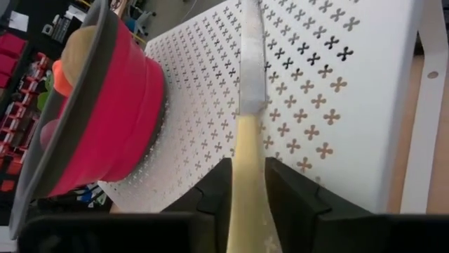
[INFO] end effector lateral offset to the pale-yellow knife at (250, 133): 0.3 centimetres to the right
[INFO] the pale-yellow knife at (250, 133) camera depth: 12.8 centimetres
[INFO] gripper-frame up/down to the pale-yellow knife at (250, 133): 0.7 centimetres up
